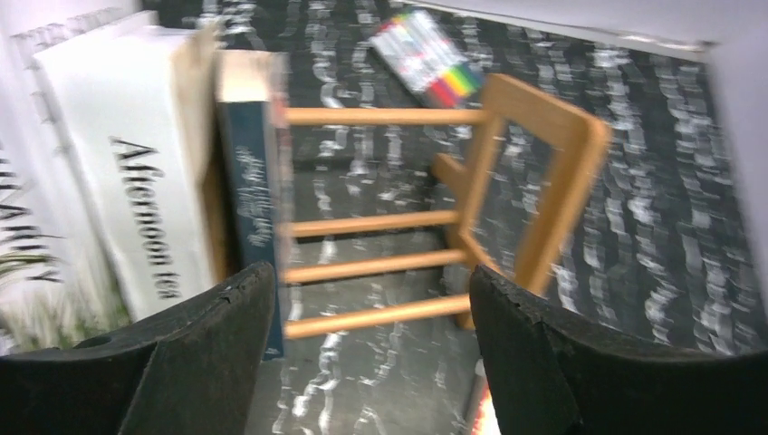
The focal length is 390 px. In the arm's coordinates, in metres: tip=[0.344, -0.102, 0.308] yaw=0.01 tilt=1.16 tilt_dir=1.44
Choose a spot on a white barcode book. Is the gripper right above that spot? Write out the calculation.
White barcode book: at (126, 79)
Going straight down, the gripper lands at: (291, 304)
Error right in the image: about -0.095 m
Error up in the image: about 0.068 m
Image right, in the arm's axes = (cos(yaw), sin(yaw)) = (cos(0.01), sin(0.01)) = (1.000, 0.010)
Image up, in the arm's axes = (-sin(yaw), cos(yaw)) = (-0.010, 1.000)
Move = error right * image right + error up * image up = -0.095 * (1.000, 0.010) + 0.068 * (-0.010, 1.000) = (-0.096, 0.067) m
Goal = tip + move = (0.344, -0.102) + (-0.096, 0.067) = (0.248, -0.035) m
Length of the move = sqrt((-0.096)^2 + 0.067^2) = 0.117 m
Lined up (within 0.02 m)? 0.117 >= 0.02, so no
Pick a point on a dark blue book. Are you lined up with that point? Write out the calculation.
Dark blue book: at (252, 100)
Going straight down, the gripper lands at: (291, 304)
Error right in the image: about -0.050 m
Error up in the image: about 0.086 m
Image right, in the arm's axes = (cos(yaw), sin(yaw)) = (cos(0.01), sin(0.01)) = (1.000, 0.010)
Image up, in the arm's axes = (-sin(yaw), cos(yaw)) = (-0.010, 1.000)
Move = error right * image right + error up * image up = -0.050 * (1.000, 0.010) + 0.086 * (-0.010, 1.000) = (-0.051, 0.085) m
Goal = tip + move = (0.344, -0.102) + (-0.051, 0.085) = (0.293, -0.017) m
Length of the move = sqrt((-0.051)^2 + 0.085^2) = 0.099 m
Lined up (within 0.02 m)? 0.099 >= 0.02, so no
